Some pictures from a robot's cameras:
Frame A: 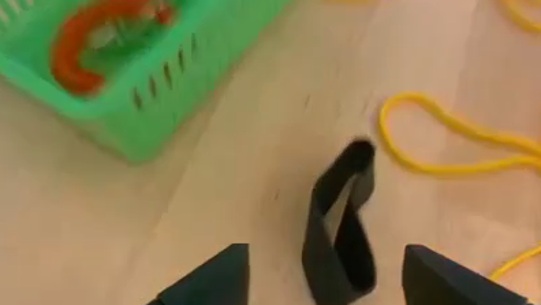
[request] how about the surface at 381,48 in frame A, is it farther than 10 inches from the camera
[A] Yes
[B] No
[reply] [B] No
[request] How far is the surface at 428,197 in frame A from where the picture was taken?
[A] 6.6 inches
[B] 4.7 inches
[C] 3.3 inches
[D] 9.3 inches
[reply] [A] 6.6 inches
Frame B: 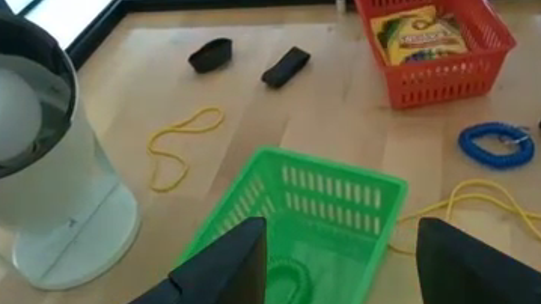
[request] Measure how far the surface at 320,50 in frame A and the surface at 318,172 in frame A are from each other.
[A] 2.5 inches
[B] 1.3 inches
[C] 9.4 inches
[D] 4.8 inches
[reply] [A] 2.5 inches
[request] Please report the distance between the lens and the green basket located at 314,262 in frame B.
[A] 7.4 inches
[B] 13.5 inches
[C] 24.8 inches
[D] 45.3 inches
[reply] [B] 13.5 inches
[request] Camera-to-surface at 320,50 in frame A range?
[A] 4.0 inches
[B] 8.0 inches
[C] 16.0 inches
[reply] [B] 8.0 inches
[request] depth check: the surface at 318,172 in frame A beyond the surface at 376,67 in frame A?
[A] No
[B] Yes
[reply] [A] No
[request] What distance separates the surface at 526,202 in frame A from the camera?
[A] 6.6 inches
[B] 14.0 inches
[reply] [A] 6.6 inches
